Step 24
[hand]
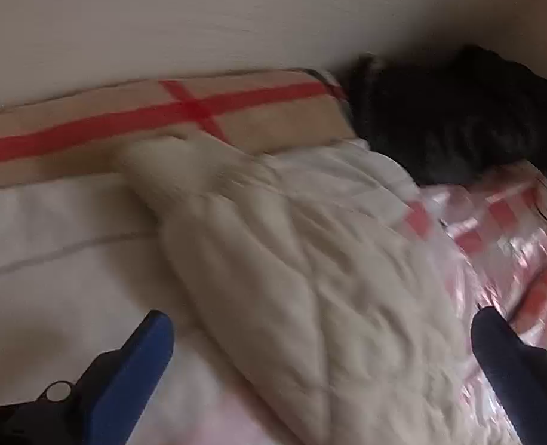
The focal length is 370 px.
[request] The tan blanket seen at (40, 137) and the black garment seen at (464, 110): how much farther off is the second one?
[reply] 29.6 cm
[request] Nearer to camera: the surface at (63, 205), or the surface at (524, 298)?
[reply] the surface at (63, 205)
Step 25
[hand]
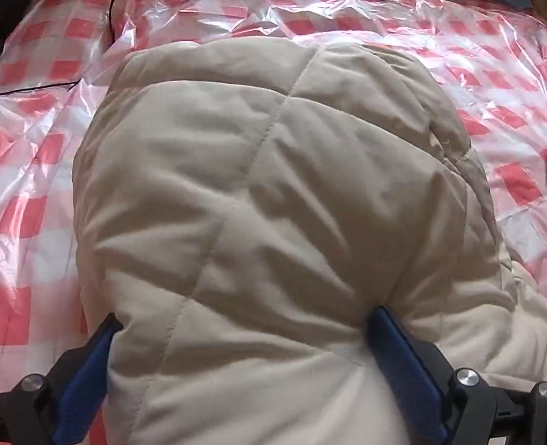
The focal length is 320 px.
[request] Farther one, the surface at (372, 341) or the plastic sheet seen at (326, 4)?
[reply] the plastic sheet seen at (326, 4)
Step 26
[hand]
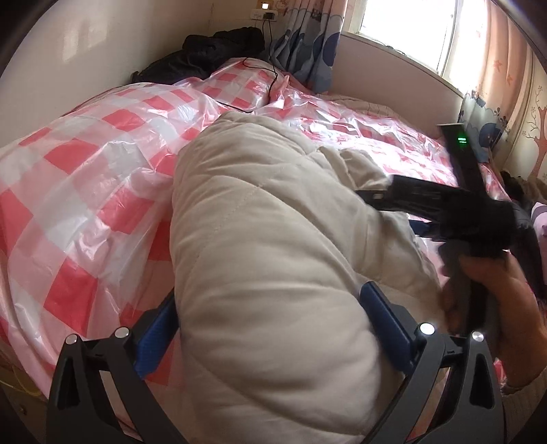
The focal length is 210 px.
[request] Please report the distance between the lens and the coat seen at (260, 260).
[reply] 8.4 cm
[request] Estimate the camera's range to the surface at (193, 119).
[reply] 38.5 cm
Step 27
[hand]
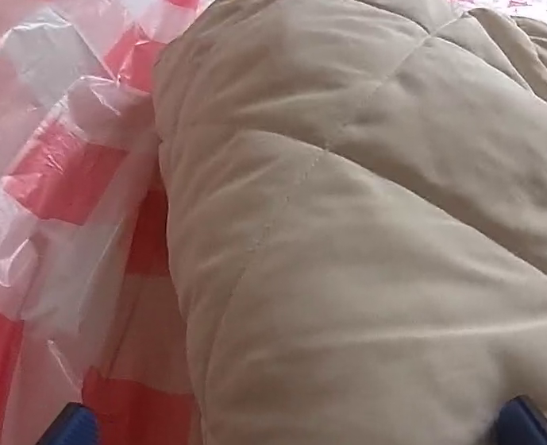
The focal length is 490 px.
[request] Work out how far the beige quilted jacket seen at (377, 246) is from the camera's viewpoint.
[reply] 13.7 cm
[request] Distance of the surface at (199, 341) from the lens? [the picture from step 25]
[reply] 8.6 cm
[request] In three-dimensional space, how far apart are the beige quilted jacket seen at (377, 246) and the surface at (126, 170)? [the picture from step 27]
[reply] 17.4 cm
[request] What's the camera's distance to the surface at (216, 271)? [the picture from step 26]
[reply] 8.3 cm
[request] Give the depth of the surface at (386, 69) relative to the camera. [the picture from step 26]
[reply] 77.3 cm
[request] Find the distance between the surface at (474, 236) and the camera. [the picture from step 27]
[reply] 14.0 cm
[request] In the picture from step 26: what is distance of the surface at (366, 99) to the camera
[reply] 91.4 cm
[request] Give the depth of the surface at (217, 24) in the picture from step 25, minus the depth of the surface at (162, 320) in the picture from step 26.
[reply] 44.9 cm
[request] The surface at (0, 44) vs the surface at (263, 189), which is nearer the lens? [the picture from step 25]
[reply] the surface at (263, 189)
